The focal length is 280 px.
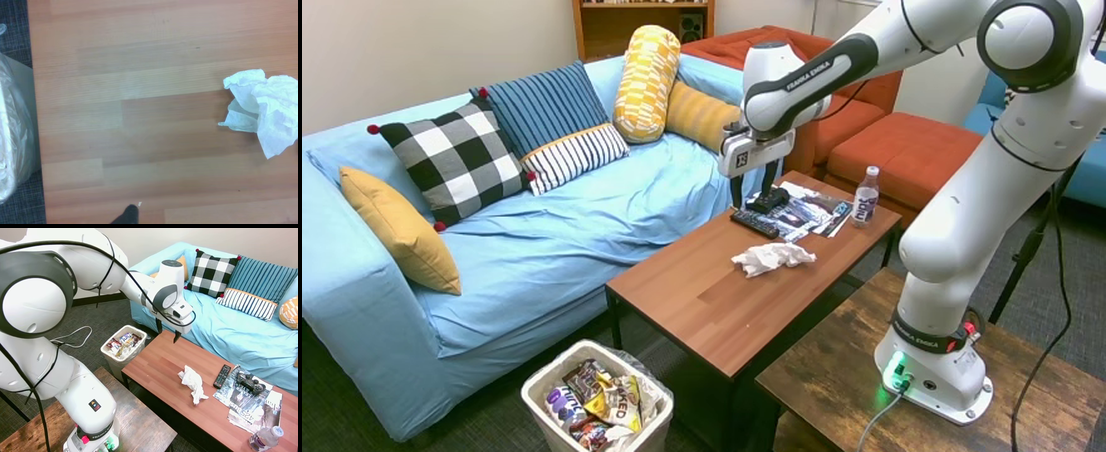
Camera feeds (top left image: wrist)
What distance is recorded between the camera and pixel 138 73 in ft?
1.40

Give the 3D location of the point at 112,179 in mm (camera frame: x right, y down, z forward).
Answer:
(-61, 99, 421)

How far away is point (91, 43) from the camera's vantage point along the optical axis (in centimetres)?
42.8

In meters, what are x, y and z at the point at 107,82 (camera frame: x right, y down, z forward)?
(-0.069, -0.047, 0.426)

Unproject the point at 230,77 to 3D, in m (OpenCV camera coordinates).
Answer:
(0.114, -0.053, 0.412)

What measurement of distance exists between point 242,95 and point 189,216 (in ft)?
0.64

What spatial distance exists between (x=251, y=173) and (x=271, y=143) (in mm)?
64

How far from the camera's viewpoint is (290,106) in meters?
0.39

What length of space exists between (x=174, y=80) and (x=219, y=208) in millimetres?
203

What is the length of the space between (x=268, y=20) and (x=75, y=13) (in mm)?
296

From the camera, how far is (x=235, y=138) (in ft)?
1.39

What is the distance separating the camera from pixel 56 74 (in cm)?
42.7

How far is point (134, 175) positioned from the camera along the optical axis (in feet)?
1.38

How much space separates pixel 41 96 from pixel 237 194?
0.33 metres

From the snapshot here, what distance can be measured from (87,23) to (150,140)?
203 mm

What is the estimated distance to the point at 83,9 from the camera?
430 mm

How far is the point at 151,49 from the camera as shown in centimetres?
42.8

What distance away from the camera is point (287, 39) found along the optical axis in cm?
43.0
